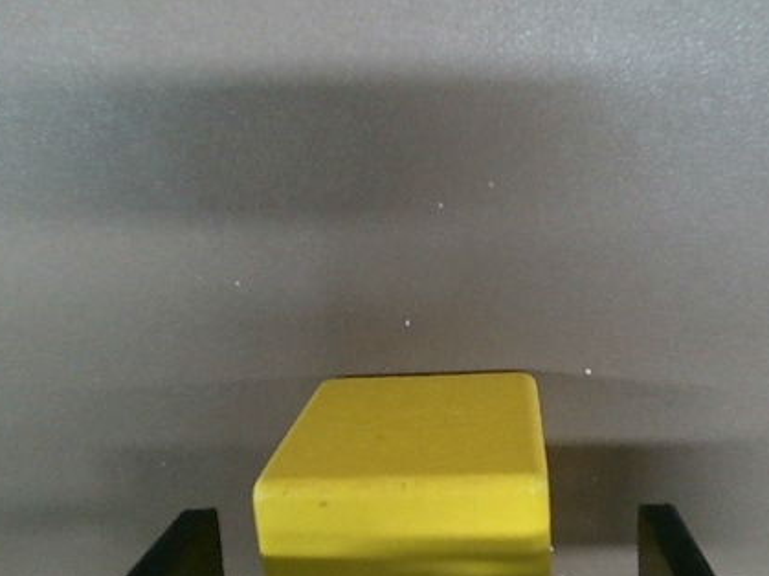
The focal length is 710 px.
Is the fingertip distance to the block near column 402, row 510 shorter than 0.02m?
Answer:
No
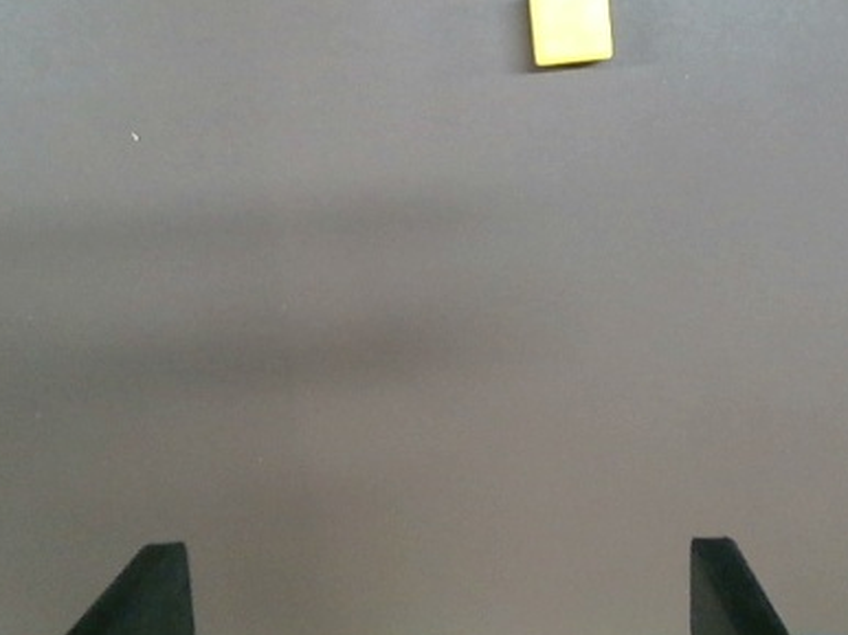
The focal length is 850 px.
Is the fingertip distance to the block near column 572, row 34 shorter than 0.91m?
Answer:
Yes
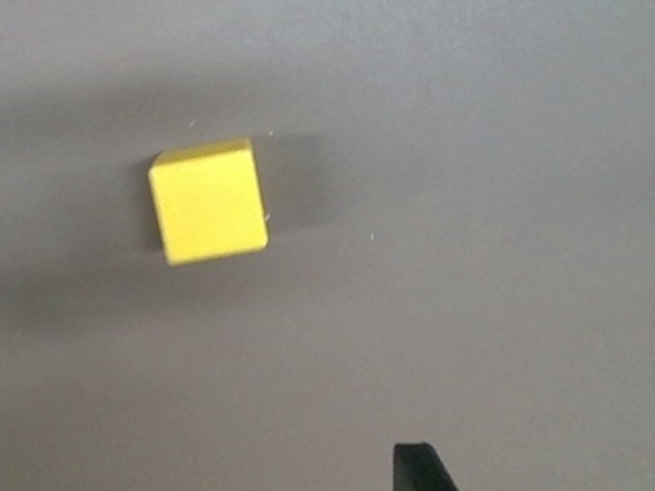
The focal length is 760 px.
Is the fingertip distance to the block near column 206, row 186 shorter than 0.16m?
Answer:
No
